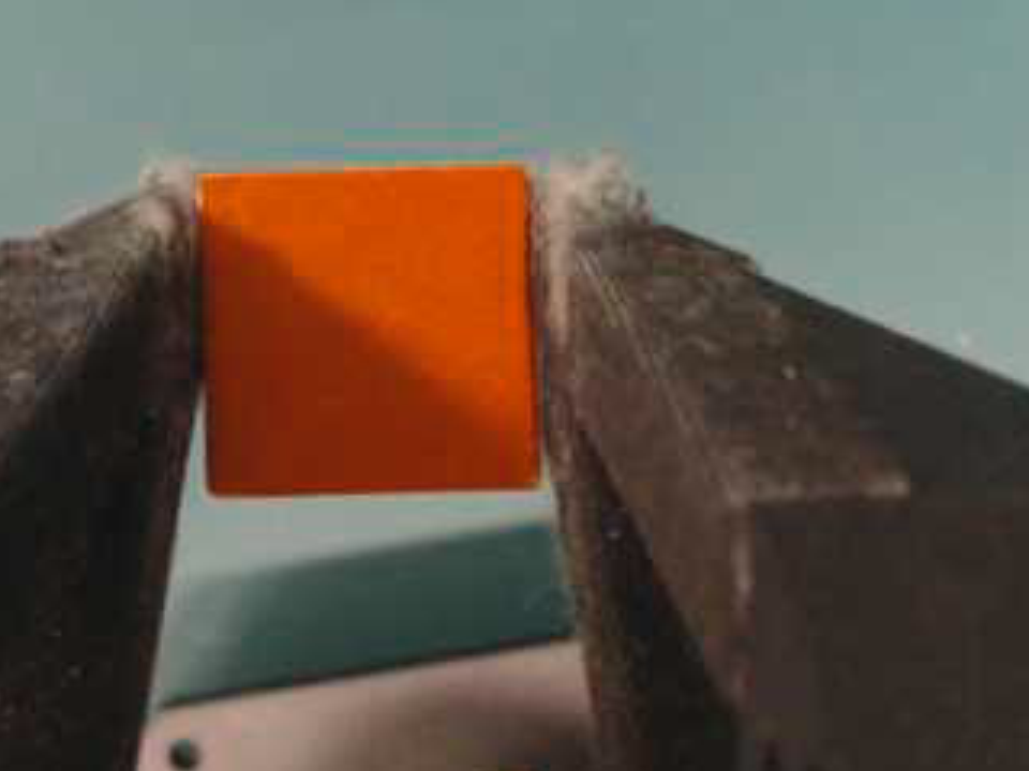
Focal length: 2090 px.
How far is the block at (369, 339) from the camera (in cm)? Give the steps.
Real size ≈ 2.4 cm
Edge pixels: (364, 168), (374, 495)
Size in pixels = √((374 − 364)² + (495 − 168)²) = 327 px
Distance = focal length × real size / size in pixels = 2090 × 2.4 / 327 = 15.3 cm
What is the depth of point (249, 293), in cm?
15.4
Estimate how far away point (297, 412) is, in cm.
15.4
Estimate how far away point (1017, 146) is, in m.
0.314
